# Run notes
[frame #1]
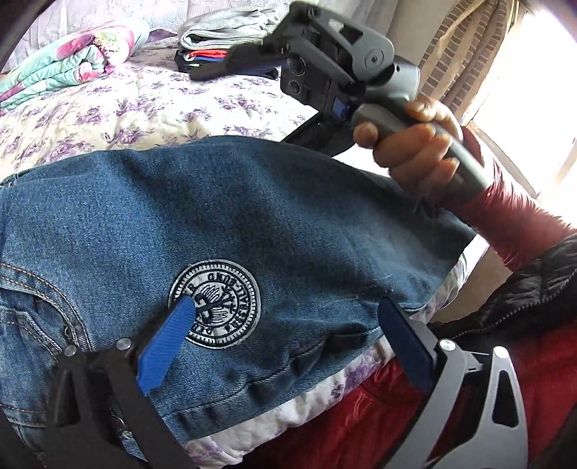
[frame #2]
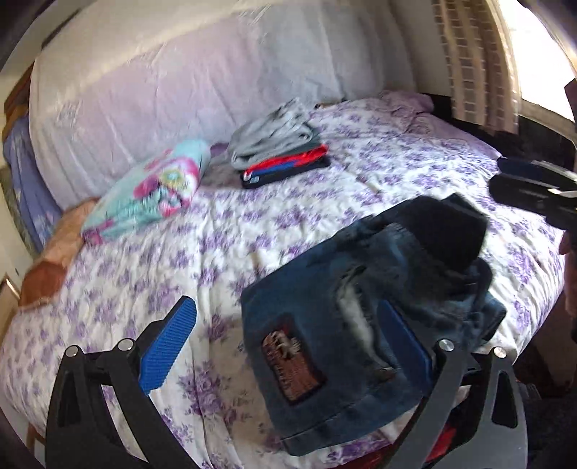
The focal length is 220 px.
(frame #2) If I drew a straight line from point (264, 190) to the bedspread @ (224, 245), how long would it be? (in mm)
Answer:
~209 mm.
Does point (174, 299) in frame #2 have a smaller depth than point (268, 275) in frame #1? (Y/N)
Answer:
N.
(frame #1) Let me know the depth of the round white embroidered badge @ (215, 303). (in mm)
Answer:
~103 mm.
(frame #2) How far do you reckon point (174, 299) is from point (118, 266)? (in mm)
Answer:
~258 mm.
